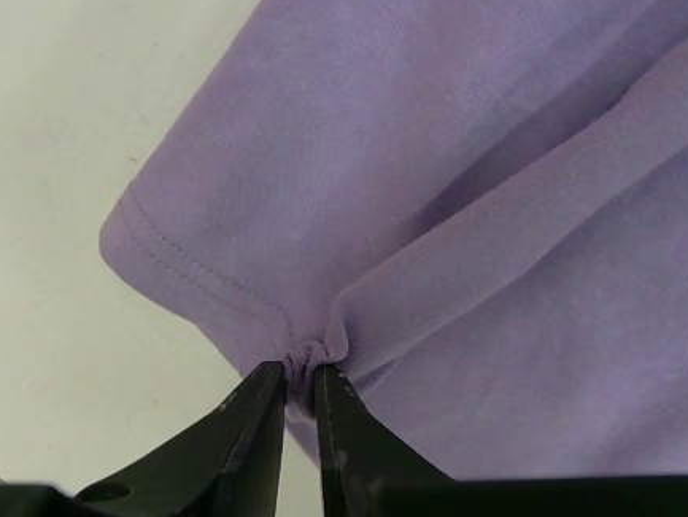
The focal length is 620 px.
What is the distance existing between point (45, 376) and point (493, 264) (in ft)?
0.552

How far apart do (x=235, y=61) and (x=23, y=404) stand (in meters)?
0.167

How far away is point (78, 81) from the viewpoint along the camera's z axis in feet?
0.541

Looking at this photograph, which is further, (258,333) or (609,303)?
(258,333)

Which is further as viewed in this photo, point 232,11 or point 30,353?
point 30,353

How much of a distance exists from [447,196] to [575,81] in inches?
1.40

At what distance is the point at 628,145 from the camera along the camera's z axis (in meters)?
0.129

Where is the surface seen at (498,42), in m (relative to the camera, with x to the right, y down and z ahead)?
(0.031, -0.043, 0.129)

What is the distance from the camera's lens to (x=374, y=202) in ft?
0.497

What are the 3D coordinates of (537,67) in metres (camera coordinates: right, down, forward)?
(0.039, -0.038, 0.130)

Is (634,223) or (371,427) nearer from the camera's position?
(371,427)

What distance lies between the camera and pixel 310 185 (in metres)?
0.153

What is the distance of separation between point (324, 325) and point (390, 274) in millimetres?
25

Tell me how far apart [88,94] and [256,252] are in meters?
0.062

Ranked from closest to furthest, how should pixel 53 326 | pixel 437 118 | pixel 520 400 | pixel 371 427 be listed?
pixel 371 427
pixel 437 118
pixel 520 400
pixel 53 326

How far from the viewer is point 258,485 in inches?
4.15

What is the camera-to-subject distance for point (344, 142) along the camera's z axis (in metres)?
0.148

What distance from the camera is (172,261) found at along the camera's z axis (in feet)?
0.549

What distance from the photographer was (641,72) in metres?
0.129

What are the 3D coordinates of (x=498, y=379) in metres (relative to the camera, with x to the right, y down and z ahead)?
(0.040, 0.032, 0.161)

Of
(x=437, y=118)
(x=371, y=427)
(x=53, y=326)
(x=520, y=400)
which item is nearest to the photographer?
(x=371, y=427)

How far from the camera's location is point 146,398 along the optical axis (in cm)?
20.8

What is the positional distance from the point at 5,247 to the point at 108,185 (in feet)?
0.175
